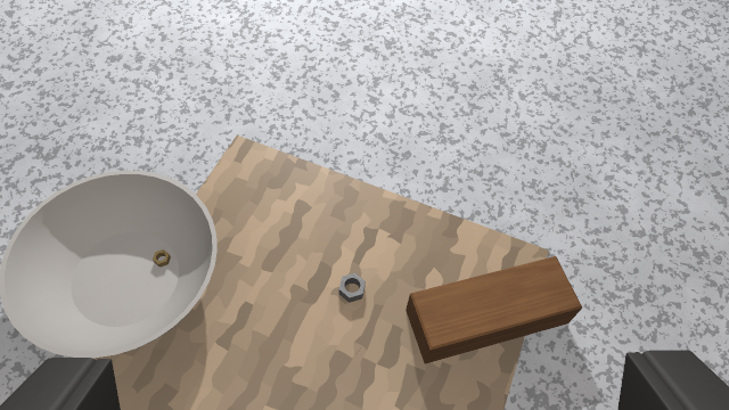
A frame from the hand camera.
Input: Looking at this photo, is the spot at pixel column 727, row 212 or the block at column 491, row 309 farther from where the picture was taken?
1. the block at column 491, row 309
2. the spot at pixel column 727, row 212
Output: 2
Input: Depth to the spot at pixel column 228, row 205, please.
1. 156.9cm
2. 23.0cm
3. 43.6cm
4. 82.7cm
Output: 3
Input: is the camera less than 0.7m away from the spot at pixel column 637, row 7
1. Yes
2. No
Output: 1
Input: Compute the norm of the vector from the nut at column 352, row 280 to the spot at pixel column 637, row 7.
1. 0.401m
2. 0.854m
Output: 1
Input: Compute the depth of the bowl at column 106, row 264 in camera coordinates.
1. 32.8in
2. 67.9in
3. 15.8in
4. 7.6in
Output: 3
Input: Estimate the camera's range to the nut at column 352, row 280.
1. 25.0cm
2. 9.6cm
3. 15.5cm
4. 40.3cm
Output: 4
